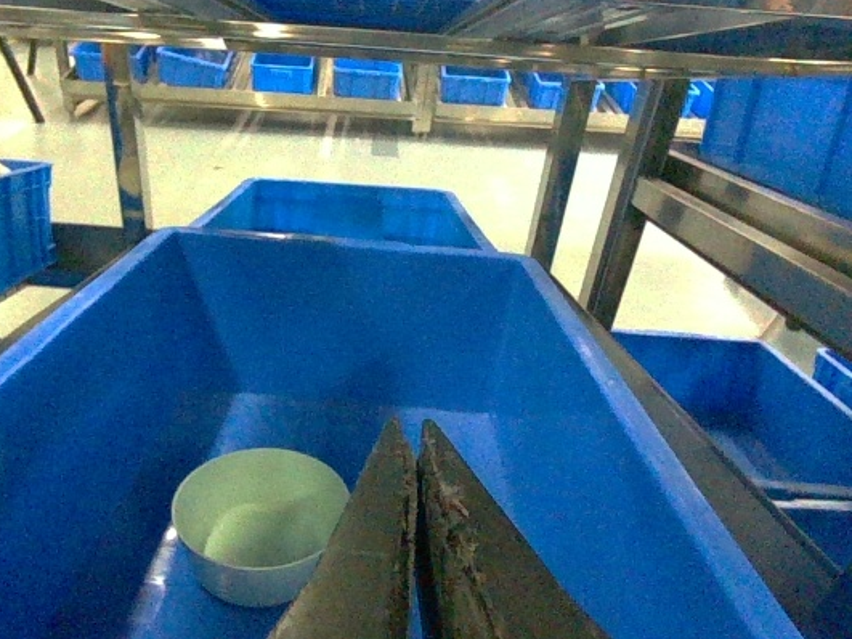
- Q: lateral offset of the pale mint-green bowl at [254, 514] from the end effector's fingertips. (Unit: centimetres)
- Estimate: 8.3 centimetres to the left.
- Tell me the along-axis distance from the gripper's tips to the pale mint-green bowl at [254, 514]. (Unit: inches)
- The pale mint-green bowl at [254, 514] is 10.4 inches ahead.
